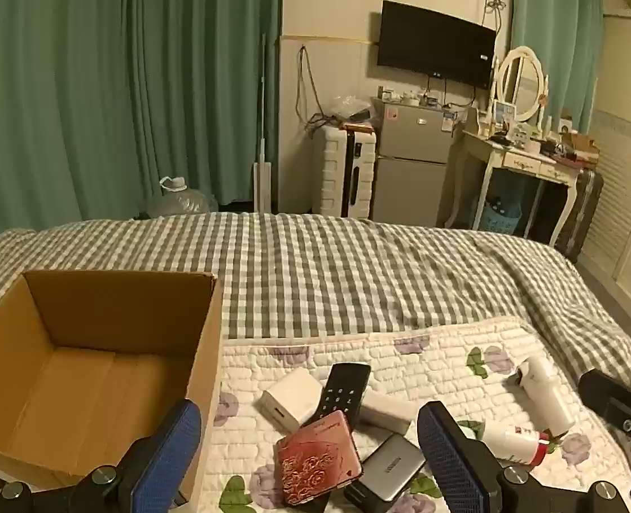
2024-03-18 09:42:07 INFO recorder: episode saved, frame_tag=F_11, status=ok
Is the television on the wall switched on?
No, its screen is dark.
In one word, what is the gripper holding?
Nothing
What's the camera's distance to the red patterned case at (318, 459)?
0.248 meters
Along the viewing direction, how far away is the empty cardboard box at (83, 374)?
0.295 meters
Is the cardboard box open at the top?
Yes, it's open.
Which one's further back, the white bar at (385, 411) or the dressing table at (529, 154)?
the dressing table
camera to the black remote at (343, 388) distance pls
0.310 meters
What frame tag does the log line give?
F_11
